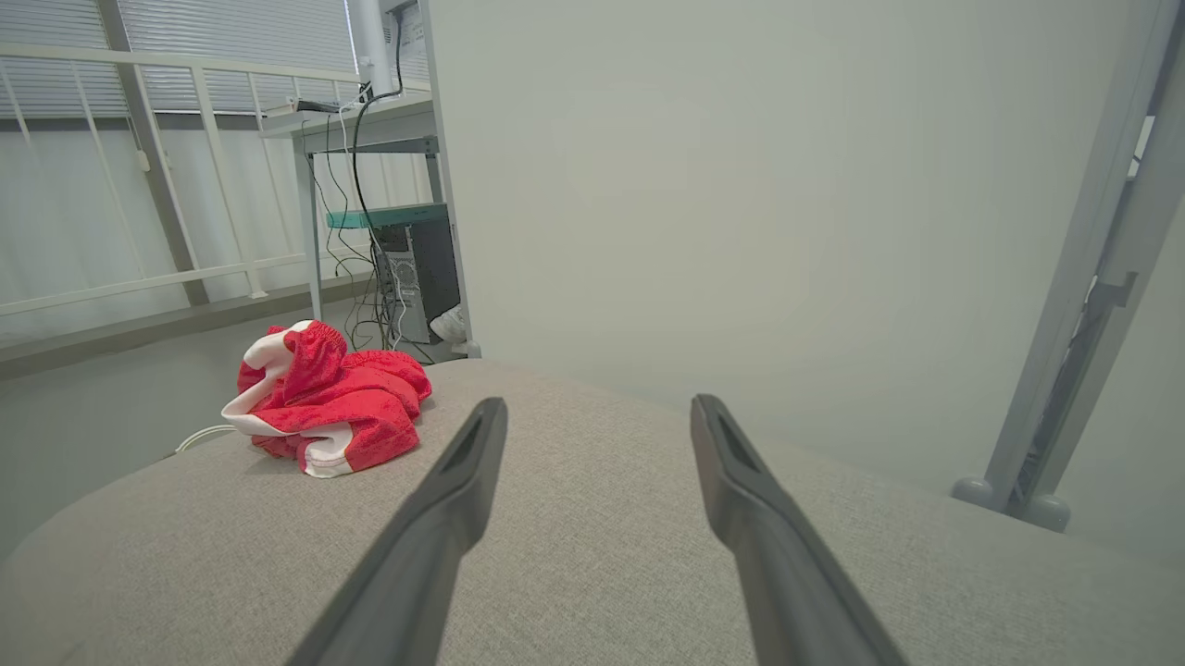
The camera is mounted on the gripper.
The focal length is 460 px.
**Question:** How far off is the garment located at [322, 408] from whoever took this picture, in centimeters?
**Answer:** Approximately 36.1 centimeters.

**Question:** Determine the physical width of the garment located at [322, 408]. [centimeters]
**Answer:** Somewhere near 10.3 centimeters.

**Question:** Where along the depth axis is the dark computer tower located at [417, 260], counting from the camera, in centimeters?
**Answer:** 145.3 centimeters or so.

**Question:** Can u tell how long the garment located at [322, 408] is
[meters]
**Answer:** 0.158 meters or so.

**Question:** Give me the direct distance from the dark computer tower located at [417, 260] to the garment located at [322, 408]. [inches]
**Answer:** ~46.4 inches

